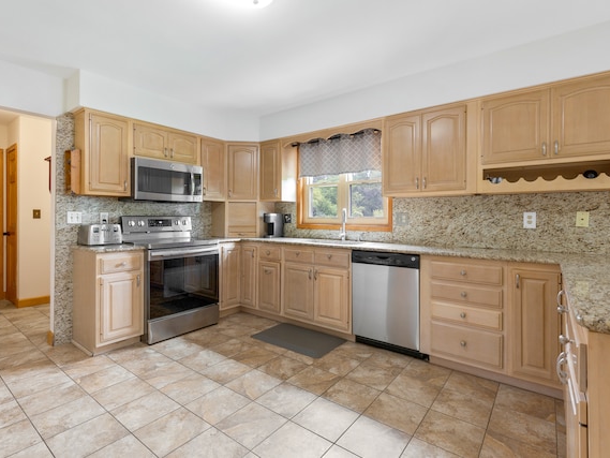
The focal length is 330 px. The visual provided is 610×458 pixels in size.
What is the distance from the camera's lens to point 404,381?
234 cm

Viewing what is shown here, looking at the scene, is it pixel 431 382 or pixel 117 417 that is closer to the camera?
pixel 117 417

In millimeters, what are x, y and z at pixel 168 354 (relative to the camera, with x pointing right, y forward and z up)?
(-1159, 2779, -1070)

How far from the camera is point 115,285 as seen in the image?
2.80 metres

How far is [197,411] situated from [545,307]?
230 centimetres

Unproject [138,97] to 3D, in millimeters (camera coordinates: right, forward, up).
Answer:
(-1669, 3278, 1324)

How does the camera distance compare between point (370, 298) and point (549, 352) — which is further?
point (370, 298)

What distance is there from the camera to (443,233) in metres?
3.04

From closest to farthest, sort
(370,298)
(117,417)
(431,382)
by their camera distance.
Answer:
(117,417), (431,382), (370,298)

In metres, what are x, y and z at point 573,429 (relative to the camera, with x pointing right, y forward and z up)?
(0.92, 1.12, -0.69)

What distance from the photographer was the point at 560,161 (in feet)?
7.52

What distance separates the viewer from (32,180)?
13.9 ft

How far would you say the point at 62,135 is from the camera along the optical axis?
9.87ft

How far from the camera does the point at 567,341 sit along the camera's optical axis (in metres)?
1.21

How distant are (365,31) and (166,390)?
2.81 m

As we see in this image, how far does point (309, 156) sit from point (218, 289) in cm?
190

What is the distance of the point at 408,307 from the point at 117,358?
2.45m

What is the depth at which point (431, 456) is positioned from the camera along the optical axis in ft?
5.28

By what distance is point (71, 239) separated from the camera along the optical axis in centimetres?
305

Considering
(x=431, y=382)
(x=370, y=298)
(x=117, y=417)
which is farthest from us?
(x=370, y=298)

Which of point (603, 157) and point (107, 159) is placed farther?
point (107, 159)

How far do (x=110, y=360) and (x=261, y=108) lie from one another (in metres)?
3.01

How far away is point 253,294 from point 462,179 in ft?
8.20
